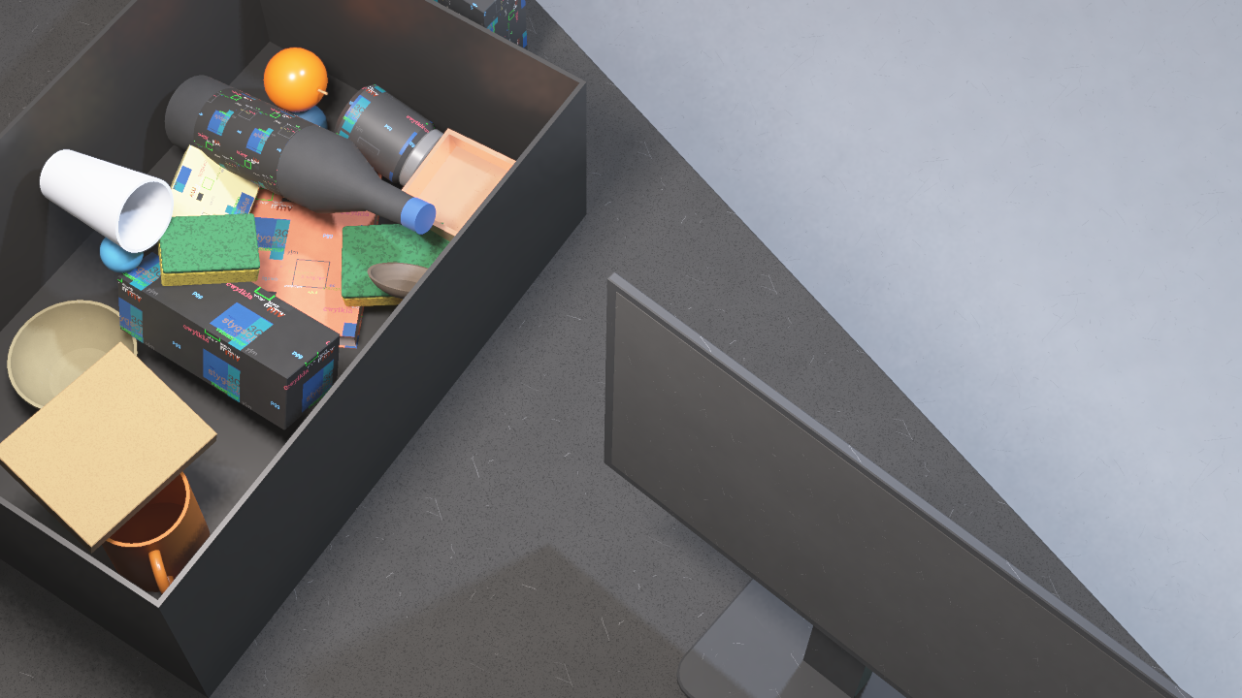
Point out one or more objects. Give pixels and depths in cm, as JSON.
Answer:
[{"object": "bottle", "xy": [285, 153], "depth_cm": 176.9}, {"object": "ball", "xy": [118, 257], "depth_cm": 169.9}]

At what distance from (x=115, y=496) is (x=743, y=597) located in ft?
1.81

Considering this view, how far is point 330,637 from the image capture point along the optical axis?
5.512ft

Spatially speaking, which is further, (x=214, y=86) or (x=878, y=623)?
(x=214, y=86)

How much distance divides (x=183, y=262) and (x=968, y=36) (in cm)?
180.3

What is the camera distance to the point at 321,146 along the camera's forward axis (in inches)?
69.32

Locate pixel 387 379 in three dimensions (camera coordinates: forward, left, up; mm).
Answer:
(1643, 202, -27)

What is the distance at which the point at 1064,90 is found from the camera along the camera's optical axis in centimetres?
310.3

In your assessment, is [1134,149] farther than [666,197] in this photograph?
Yes

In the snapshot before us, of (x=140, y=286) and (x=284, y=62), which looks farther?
(x=284, y=62)

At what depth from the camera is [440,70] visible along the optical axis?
1.83m

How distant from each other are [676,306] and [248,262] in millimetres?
415

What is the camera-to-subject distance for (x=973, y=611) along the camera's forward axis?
4.364ft

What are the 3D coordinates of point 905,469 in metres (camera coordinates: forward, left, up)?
(1.768, -0.266, -0.113)

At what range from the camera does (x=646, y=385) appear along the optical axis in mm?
1446

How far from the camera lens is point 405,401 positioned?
1710mm

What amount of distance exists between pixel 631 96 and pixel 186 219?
4.773ft

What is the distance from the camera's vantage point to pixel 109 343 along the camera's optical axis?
180.2cm
